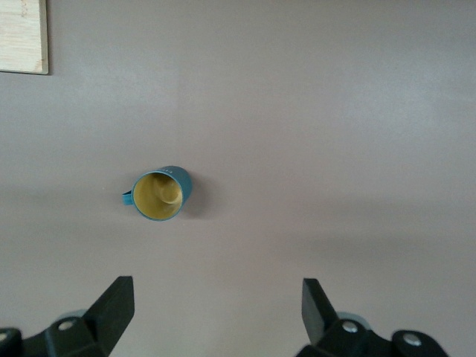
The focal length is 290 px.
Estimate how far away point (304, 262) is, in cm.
56.8
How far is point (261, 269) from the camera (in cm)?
57.4
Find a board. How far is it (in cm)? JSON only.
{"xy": [24, 39], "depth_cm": 49.4}
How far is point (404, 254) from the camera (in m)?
0.561
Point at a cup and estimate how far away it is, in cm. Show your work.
Location: (159, 193)
Edges: (142, 175), (179, 210)
Apparent size = sqrt((179 - 142)^2 + (210 - 175)^2) = 51 px
True size: about 9.0 cm
Distance from the camera = focal length * true size / apparent size = 290 * 9.0 / 51 = 51.2 cm
